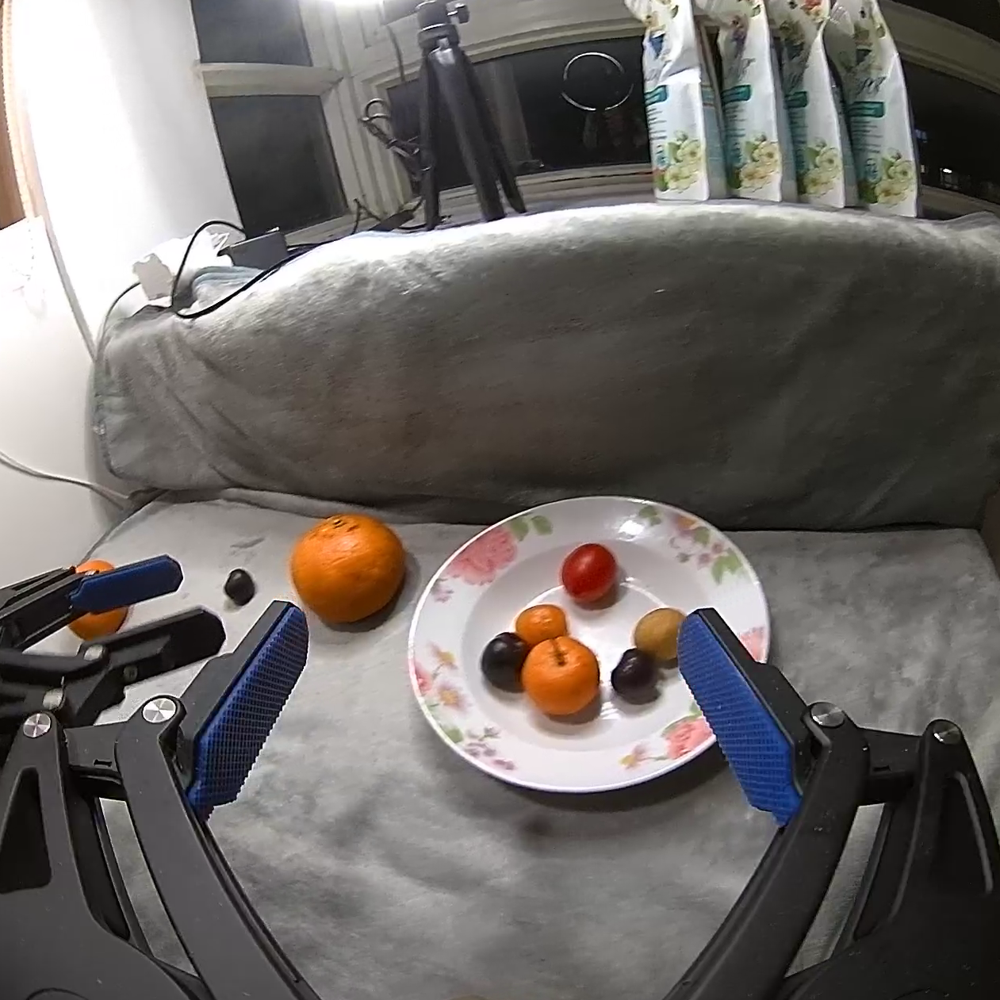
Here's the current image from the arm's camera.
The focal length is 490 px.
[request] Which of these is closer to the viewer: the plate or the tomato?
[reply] From the camera's viewpoint, the closer of the plate and the tomato is the plate.
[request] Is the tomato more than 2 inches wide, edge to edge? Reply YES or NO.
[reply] NO.
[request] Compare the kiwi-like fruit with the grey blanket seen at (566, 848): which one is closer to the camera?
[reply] Comparing the kiwi-like fruit and the grey blanket, the smaller distance from the camera belongs to the grey blanket.
